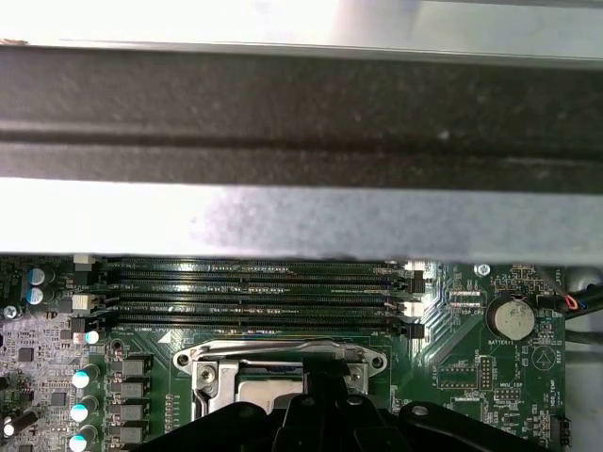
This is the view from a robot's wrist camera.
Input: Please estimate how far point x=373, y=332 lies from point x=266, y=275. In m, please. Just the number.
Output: 0.060
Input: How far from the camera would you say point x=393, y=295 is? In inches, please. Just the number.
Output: 7.0
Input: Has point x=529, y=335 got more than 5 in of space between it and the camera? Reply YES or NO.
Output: YES.
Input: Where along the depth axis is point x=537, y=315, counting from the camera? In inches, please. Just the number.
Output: 7.3
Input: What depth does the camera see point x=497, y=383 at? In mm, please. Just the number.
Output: 184
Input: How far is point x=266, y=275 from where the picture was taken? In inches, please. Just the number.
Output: 7.1
